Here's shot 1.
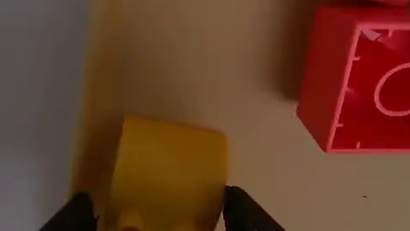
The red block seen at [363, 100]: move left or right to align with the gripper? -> left
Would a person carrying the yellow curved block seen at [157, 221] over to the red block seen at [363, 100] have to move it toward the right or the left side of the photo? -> right
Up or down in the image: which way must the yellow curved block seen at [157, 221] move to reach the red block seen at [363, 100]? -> up
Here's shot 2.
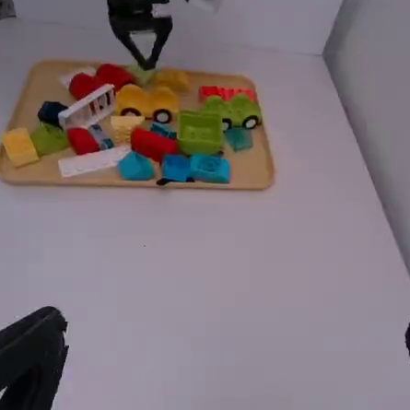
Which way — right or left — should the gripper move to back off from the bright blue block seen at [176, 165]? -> right
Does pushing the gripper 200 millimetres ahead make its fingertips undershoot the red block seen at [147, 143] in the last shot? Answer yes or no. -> Yes
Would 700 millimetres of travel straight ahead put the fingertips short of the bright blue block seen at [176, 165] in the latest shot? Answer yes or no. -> No
